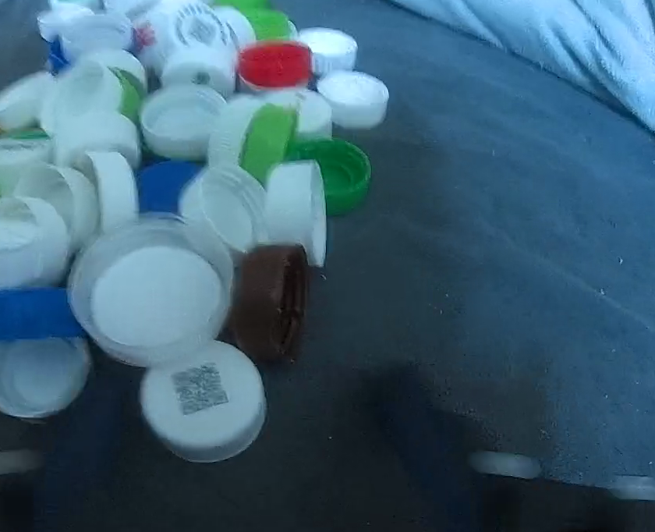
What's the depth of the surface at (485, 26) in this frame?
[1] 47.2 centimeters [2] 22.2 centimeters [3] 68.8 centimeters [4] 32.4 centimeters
[2]
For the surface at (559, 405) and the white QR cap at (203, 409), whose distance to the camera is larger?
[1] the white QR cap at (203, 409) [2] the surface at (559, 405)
[2]
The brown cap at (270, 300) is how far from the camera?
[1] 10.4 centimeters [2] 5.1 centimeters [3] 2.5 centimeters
[1]
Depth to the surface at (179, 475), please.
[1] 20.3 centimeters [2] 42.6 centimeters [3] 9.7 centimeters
[3]
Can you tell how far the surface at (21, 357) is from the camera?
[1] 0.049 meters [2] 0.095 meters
[2]
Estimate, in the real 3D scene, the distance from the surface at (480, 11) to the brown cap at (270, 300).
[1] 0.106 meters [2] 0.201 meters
[2]
